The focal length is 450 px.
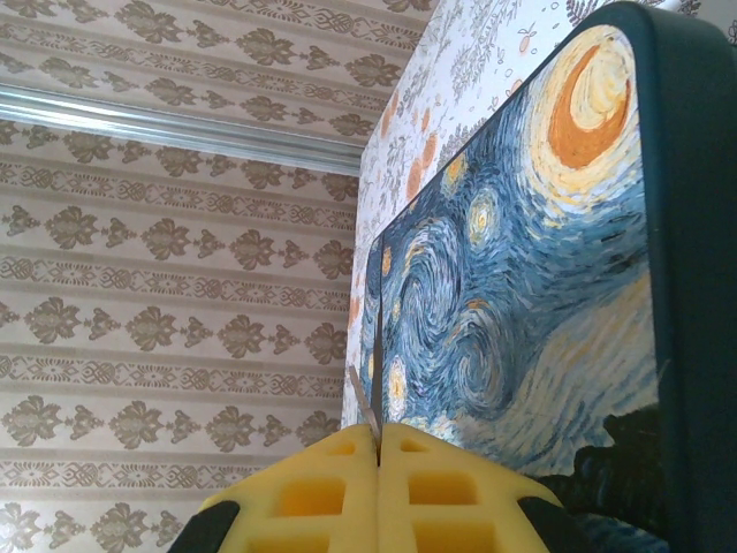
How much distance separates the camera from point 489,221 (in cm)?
10.5

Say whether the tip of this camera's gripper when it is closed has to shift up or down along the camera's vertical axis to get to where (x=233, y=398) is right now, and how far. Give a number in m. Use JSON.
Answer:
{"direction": "down", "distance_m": 0.153}

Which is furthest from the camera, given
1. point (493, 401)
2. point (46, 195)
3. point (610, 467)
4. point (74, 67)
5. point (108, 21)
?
point (46, 195)

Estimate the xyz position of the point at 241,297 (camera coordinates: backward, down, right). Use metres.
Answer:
(-0.724, 0.035, -0.210)

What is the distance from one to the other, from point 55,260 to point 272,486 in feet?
2.491

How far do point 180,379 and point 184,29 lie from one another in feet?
1.579

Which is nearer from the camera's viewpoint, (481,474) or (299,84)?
(481,474)

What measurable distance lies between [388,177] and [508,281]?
0.444 metres

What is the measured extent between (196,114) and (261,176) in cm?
13.9

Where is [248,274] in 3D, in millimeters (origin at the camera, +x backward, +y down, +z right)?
(-733, -2, -201)

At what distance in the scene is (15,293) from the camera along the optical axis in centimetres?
65.0

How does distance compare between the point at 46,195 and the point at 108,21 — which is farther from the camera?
the point at 46,195

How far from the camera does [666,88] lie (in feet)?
0.204

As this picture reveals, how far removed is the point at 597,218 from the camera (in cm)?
6.9

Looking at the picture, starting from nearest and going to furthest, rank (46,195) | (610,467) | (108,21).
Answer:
(610,467) < (108,21) < (46,195)

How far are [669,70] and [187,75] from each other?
26.66 inches

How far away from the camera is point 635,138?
6.4cm

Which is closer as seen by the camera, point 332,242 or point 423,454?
point 423,454

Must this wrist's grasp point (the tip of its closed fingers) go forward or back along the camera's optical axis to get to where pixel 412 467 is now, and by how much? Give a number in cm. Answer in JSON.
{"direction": "back", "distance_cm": 2.1}

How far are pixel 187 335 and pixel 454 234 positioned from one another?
65.8cm

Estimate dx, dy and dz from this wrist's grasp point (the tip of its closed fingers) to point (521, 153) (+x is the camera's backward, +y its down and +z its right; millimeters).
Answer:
(0, -61, 30)

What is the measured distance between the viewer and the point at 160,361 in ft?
2.231

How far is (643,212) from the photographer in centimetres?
6.1

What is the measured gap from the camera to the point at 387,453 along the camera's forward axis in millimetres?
76

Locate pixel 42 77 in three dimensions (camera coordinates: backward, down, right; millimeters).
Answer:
(-639, -285, -474)

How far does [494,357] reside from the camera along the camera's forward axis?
9.7 centimetres

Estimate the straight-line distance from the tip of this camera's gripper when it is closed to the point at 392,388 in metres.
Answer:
0.072
